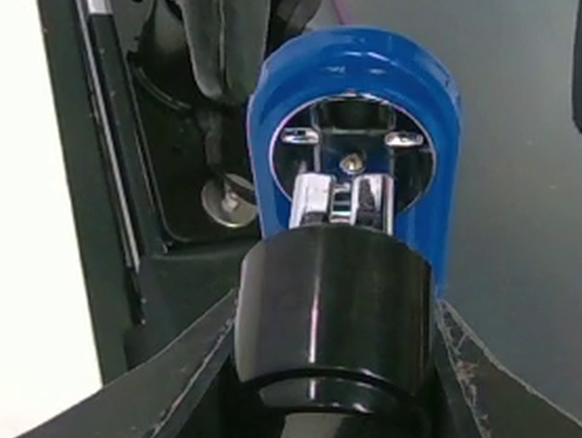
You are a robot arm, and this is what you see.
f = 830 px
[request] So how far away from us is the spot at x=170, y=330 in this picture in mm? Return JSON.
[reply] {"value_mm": 375}
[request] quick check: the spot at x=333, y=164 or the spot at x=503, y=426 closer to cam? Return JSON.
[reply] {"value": "spot at x=503, y=426"}
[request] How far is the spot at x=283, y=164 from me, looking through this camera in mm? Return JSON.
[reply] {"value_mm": 143}
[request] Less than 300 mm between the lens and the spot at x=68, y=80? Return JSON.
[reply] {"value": false}
